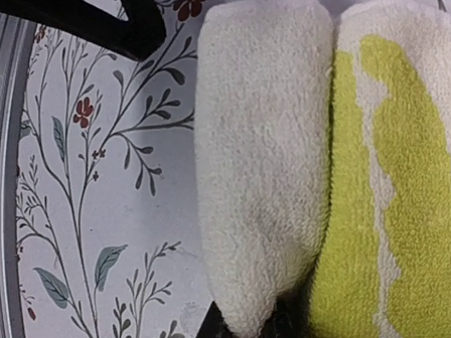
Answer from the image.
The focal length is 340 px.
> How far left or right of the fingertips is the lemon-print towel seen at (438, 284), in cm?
Right: 4.9cm.
